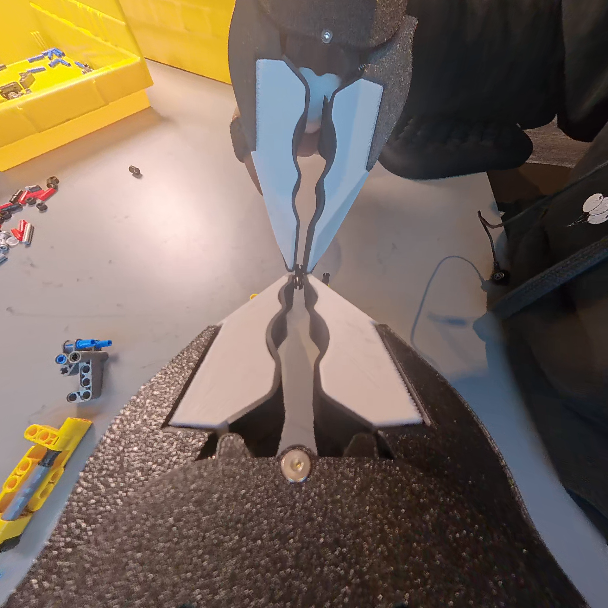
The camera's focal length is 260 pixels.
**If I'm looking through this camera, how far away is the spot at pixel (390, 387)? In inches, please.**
2.9 in or so.

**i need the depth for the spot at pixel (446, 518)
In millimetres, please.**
About 45 mm from the camera.

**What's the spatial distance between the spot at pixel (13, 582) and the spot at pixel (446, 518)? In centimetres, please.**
Best guess: 21.3 cm.

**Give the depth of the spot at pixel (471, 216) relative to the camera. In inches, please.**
Estimated at 9.8 in.

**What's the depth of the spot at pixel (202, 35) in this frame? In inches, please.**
About 13.0 in.

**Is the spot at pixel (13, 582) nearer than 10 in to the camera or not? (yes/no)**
Yes.

